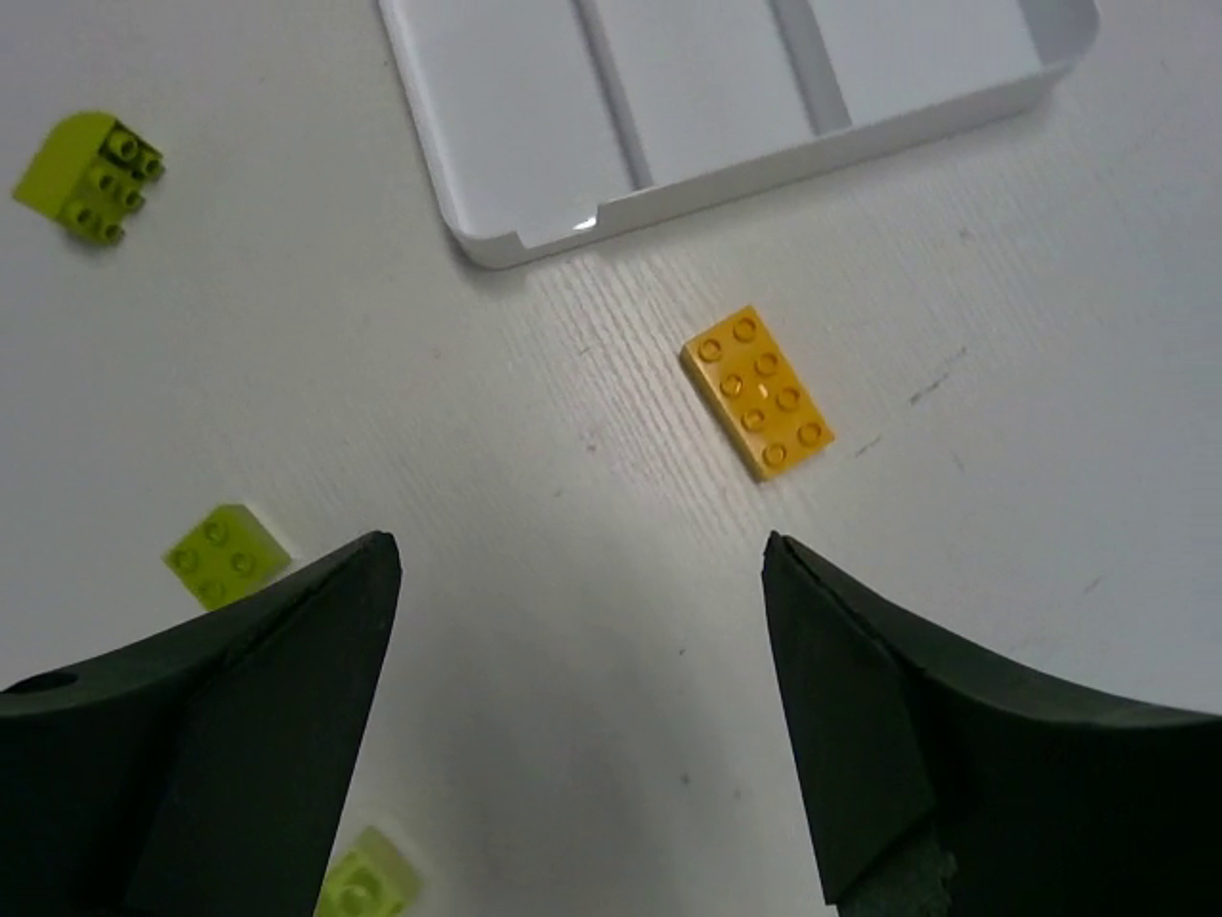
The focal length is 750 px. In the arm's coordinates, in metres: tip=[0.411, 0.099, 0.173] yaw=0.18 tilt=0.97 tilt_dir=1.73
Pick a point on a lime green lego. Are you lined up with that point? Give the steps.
Lime green lego: at (90, 170)
Where the gripper would land if lowered straight down: (584, 543)
Offset right in the image ≈ -0.193 m
Offset up in the image ≈ 0.144 m
Image right, in the arm's axes = (cos(yaw), sin(yaw)) = (cos(0.18), sin(0.18)) = (0.984, 0.179)
Image up, in the arm's axes = (-sin(yaw), cos(yaw)) = (-0.179, 0.984)
Move = offset right × image right + offset up × image up = -0.193 × (0.984, 0.179) + 0.144 × (-0.179, 0.984) = (-0.216, 0.107) m
New position = tip + move = (0.411, 0.099) + (-0.216, 0.107) = (0.195, 0.206) m
Length of the move = √((-0.216)² + 0.107²) = 0.241 m
Lined up (within 0.02 m)? 0.241 ≥ 0.02, so no
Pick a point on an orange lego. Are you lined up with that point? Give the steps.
Orange lego: at (736, 363)
Where the gripper would land if lowered straight down: (584, 543)
Offset right in the image ≈ 0.060 m
Offset up in the image ≈ 0.070 m
Image right, in the arm's axes = (cos(yaw), sin(yaw)) = (cos(0.18), sin(0.18)) = (0.984, 0.179)
Image up, in the arm's axes = (-sin(yaw), cos(yaw)) = (-0.179, 0.984)
Move = offset right × image right + offset up × image up = 0.060 × (0.984, 0.179) + 0.070 × (-0.179, 0.984) = (0.047, 0.080) m
New position = tip + move = (0.411, 0.099) + (0.047, 0.080) = (0.458, 0.179) m
Length of the move = √(0.047² + 0.080²) = 0.093 m
Lined up (within 0.02 m)? 0.093 ≥ 0.02, so no
